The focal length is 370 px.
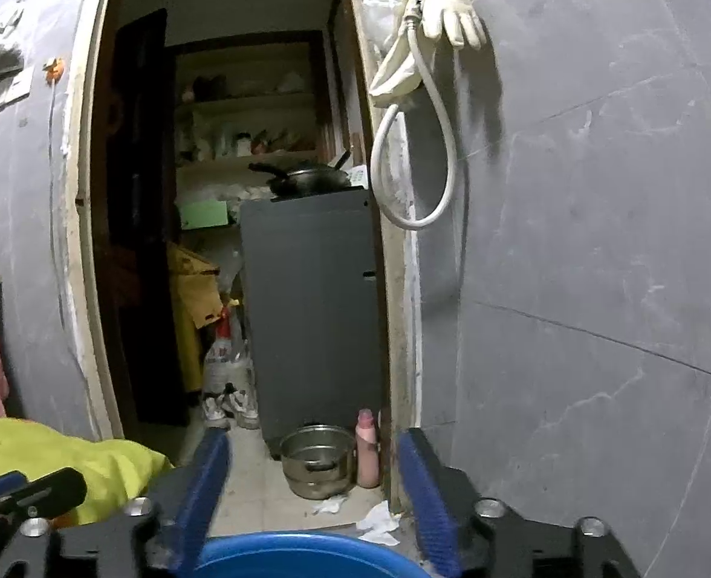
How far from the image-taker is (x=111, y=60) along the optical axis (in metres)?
0.727

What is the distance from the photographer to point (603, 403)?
1.249 feet

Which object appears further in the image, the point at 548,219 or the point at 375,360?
the point at 375,360

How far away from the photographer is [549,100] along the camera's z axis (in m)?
0.429

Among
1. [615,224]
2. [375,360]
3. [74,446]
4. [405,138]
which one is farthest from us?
[375,360]

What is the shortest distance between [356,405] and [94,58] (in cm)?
129.6

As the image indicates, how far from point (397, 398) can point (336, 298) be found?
41.2 centimetres

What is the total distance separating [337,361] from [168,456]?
2.375ft

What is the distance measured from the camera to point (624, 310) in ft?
1.165

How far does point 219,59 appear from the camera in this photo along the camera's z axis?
5.994 feet

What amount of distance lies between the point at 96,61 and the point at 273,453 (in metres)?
1.314

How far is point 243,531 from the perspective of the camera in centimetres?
78.1

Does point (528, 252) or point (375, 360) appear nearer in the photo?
point (528, 252)

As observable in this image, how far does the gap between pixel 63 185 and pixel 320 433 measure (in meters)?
0.968

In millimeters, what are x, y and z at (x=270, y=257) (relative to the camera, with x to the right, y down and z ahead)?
(-249, -97, 1081)

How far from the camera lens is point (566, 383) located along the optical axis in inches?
18.13

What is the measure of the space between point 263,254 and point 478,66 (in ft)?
2.546

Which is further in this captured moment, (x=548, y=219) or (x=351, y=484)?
(x=351, y=484)

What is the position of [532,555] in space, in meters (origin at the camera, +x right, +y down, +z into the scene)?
(0.042, 0.056, 0.059)

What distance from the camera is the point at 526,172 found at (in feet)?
1.708

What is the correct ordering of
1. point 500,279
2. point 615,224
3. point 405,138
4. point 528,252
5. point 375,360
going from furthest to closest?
point 375,360, point 405,138, point 500,279, point 528,252, point 615,224

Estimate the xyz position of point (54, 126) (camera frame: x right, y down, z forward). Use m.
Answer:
(-0.671, -0.417, 0.591)

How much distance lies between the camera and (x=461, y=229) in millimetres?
761
